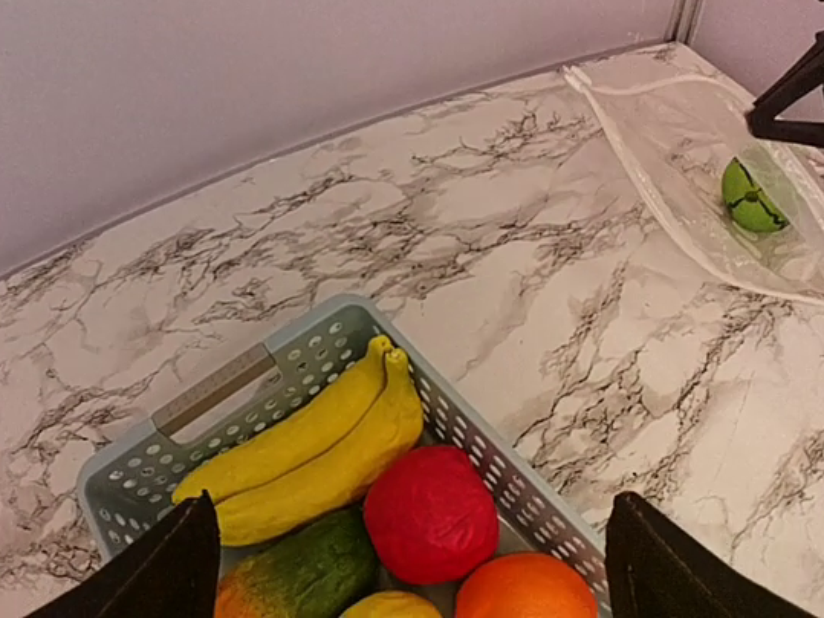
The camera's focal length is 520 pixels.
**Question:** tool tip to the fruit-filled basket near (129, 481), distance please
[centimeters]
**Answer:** I estimate 25.0 cm.

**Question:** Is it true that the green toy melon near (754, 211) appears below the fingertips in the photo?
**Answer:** No.

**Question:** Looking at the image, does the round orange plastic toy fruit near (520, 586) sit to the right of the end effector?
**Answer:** Yes.

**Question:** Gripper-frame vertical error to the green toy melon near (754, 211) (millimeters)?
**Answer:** The gripper's vertical error to the green toy melon near (754, 211), expressed in its own frame, is 35 mm down.

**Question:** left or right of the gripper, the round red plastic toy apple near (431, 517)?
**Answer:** Pretty sure it's right.

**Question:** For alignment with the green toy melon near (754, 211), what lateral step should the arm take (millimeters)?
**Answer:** For the green toy melon near (754, 211): 310 mm right.

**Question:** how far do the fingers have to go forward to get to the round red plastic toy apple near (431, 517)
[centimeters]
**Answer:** I'd say 9.7 cm.

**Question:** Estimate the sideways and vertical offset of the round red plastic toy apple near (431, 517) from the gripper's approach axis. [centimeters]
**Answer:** The sideways and vertical offset from the gripper's axis to the round red plastic toy apple near (431, 517) is 1.2 cm right and 12.4 cm down.

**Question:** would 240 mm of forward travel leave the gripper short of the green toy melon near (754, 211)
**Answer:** Yes.

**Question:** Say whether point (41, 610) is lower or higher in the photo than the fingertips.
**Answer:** Point (41, 610) is lower in the photo.

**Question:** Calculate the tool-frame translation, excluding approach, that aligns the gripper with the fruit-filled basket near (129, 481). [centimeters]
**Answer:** The in-plane displacement from the gripper axis to the fruit-filled basket near (129, 481) amounts to 16.8 cm left and 14.2 cm down.

